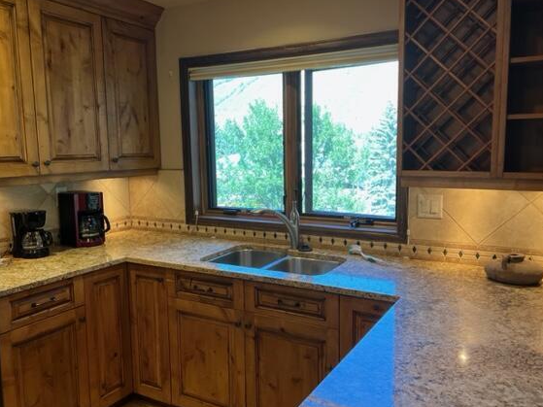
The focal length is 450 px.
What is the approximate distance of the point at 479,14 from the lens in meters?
1.93

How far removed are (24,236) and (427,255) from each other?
7.29 feet

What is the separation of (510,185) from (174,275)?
1725mm

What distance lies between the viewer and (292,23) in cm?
268

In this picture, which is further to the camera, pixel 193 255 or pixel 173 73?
pixel 173 73

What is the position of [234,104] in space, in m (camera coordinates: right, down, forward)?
(-0.25, -0.67, 3.07)

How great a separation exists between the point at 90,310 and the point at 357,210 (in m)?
1.61

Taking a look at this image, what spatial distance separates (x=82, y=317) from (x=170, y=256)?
0.55 meters

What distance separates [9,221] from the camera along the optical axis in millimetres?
2661

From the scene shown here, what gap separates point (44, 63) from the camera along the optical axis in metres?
2.48

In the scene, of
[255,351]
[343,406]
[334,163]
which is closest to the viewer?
[343,406]

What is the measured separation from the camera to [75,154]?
2.68 meters

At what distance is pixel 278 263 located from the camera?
8.53 ft

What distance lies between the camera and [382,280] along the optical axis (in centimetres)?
208

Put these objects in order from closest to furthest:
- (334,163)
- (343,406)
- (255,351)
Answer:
1. (343,406)
2. (255,351)
3. (334,163)

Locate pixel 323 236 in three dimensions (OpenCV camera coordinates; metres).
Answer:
(0.31, 0.20, 2.71)

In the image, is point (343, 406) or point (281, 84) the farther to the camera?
point (281, 84)

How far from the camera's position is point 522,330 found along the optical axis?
4.90 ft

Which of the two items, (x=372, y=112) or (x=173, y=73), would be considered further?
(x=173, y=73)

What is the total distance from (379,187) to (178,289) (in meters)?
1.28

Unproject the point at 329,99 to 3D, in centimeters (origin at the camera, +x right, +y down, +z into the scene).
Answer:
(35, -62, 272)

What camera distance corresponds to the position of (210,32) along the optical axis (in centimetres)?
298

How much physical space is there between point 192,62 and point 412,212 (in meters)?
1.74
